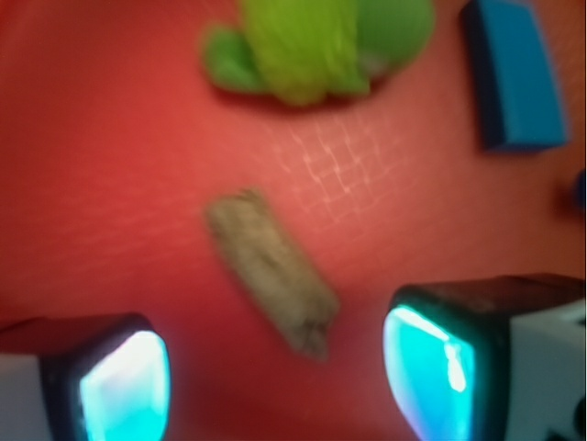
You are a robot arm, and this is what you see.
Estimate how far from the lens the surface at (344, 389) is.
Around 10.9 cm.
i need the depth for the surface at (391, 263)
Around 11.0 cm.
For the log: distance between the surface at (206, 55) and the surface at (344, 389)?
Around 12.4 cm.
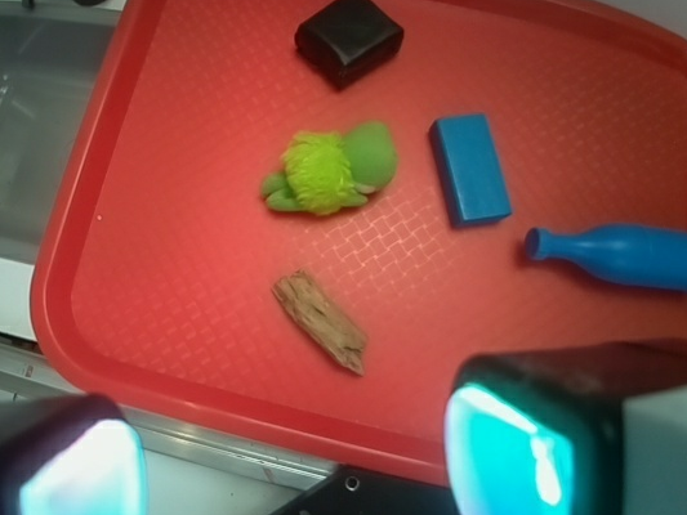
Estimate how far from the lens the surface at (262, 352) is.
Around 22.4 cm.
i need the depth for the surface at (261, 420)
Around 20.7 cm.
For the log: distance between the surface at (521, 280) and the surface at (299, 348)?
Around 12.7 cm.
